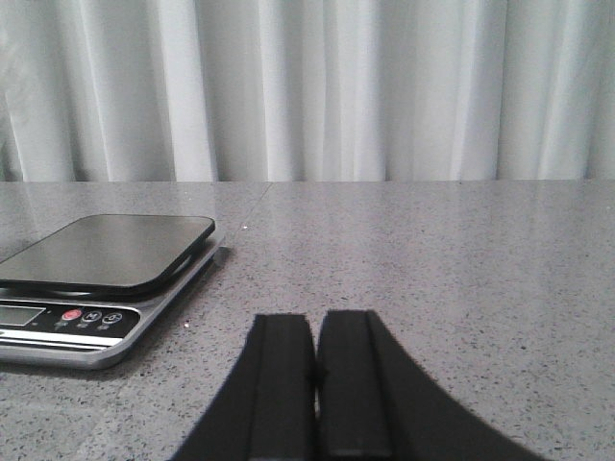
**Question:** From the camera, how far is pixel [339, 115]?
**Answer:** about 71.8 cm

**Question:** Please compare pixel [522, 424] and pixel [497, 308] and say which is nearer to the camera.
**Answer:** pixel [522, 424]

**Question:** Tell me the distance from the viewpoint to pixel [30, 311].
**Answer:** about 32.9 cm

